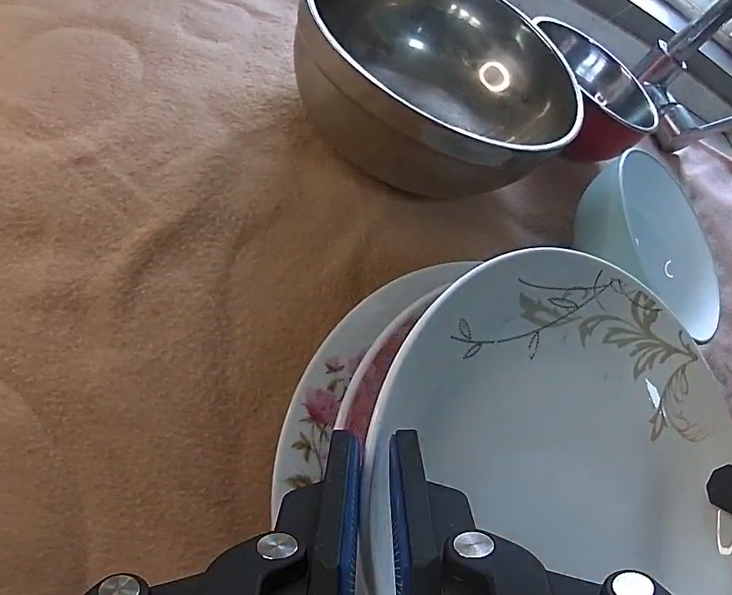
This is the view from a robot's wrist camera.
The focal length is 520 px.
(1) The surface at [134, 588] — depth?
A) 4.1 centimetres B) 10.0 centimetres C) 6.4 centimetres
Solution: C)
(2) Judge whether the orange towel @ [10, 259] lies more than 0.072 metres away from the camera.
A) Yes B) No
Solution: A)
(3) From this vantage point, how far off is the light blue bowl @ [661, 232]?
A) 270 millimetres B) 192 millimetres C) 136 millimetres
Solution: A)
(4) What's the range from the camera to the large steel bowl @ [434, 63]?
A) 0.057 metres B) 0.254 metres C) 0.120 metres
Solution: B)
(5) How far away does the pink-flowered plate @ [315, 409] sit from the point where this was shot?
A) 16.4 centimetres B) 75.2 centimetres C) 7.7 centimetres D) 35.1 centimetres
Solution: A)
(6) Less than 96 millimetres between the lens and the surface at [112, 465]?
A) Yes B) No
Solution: B)
